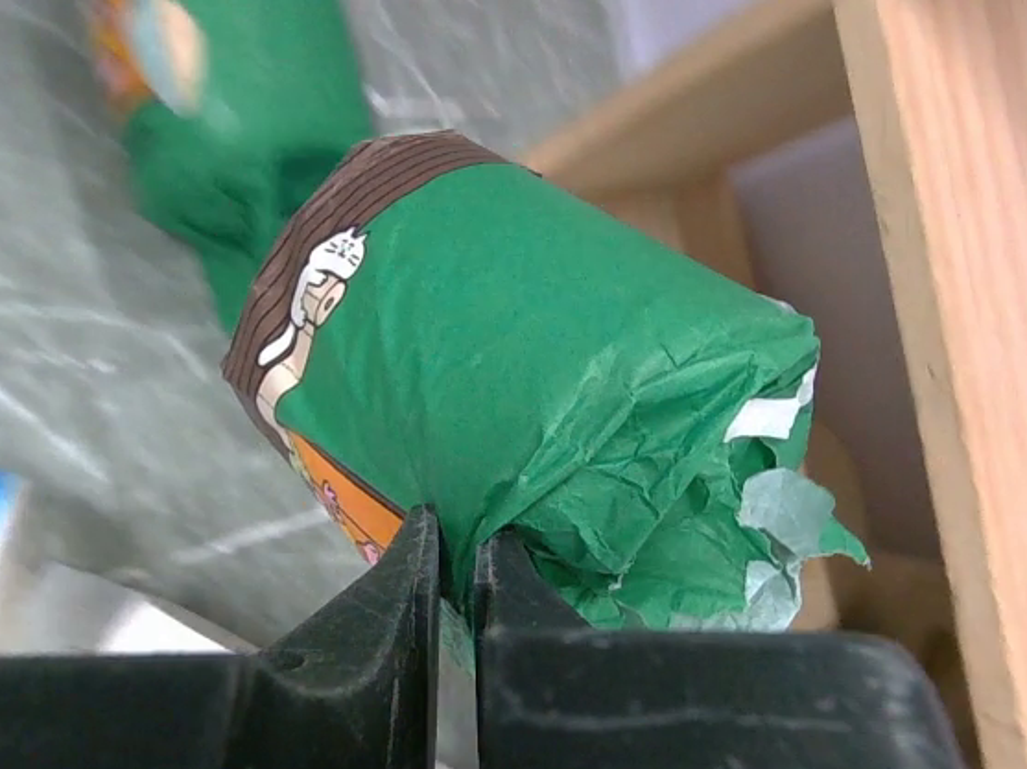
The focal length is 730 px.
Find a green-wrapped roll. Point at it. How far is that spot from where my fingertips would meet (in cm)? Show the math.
Where the fingertips would meet: at (481, 519), depth ≈ 14.9 cm
Green-wrapped roll: at (460, 342), depth ≈ 13.1 cm
Forward = object depth - fingertip depth = 13.1 - 14.9 = -1.8 cm
Right of the fingertips ≈ -0.4 cm
Down from the fingertips ≈ -3.4 cm
Straight-line distance = sqrt(forward^2 + right^2 + down^2) = sqrt((-1.8)^2 + (-0.4)^2 + (-3.4)^2) = 3.9 cm
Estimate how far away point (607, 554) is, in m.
0.119
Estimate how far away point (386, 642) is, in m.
0.078
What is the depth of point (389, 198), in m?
0.148
